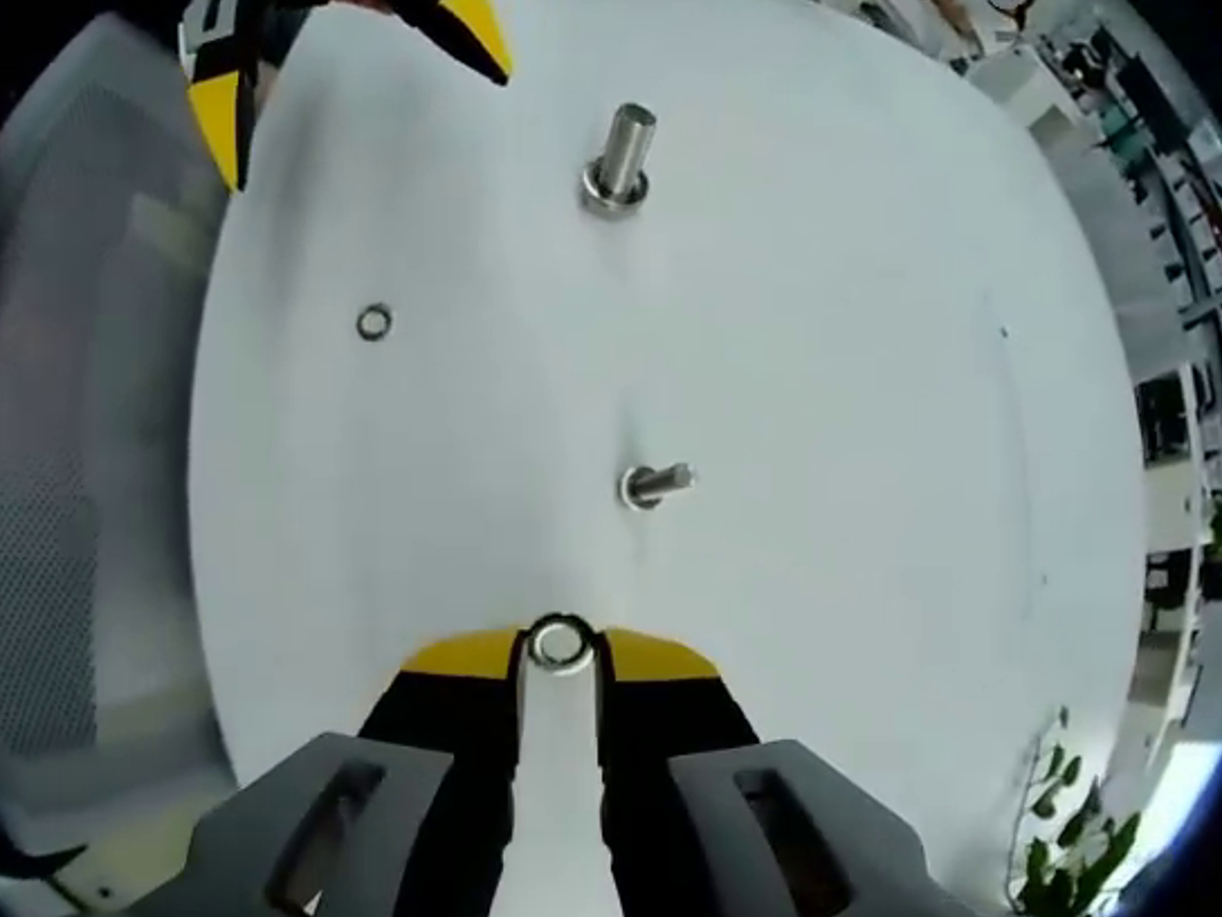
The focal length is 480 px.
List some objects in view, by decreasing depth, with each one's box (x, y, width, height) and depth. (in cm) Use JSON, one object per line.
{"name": "metal bolt", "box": [582, 103, 74, 115], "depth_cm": 22.2}
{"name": "metal bolt", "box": [620, 463, 76, 47], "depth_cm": 20.0}

